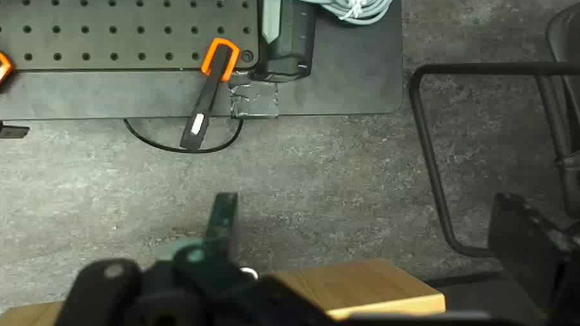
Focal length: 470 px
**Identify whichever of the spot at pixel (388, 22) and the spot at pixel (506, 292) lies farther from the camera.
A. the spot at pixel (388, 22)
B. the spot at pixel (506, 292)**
B. the spot at pixel (506, 292)

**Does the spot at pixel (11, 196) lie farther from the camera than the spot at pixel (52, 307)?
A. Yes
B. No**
A. Yes

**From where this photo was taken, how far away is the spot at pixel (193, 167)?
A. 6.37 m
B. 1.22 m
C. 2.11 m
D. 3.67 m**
B. 1.22 m

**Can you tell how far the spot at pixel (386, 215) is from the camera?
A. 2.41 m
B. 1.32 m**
B. 1.32 m

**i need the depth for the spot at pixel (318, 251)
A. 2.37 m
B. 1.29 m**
B. 1.29 m

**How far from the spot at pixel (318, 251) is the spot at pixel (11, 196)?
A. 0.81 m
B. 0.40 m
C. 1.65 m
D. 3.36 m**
A. 0.81 m

